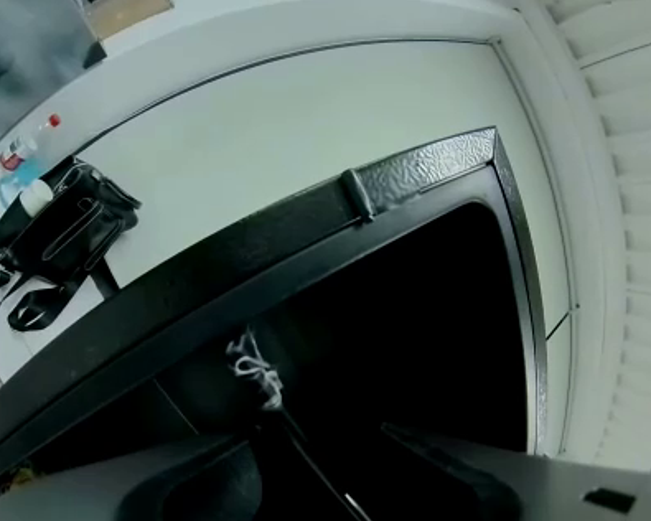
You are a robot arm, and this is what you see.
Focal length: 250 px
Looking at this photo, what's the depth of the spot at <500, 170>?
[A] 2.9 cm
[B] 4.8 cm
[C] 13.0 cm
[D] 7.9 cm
[C] 13.0 cm
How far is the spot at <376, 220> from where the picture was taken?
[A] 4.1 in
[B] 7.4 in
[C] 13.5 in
[A] 4.1 in
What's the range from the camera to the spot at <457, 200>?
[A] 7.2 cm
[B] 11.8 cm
[B] 11.8 cm
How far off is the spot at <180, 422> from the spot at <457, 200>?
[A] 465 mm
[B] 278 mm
[A] 465 mm
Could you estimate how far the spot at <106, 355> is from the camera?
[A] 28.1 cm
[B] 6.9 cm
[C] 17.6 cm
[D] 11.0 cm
[B] 6.9 cm
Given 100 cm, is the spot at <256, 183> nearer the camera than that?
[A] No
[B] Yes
[B] Yes
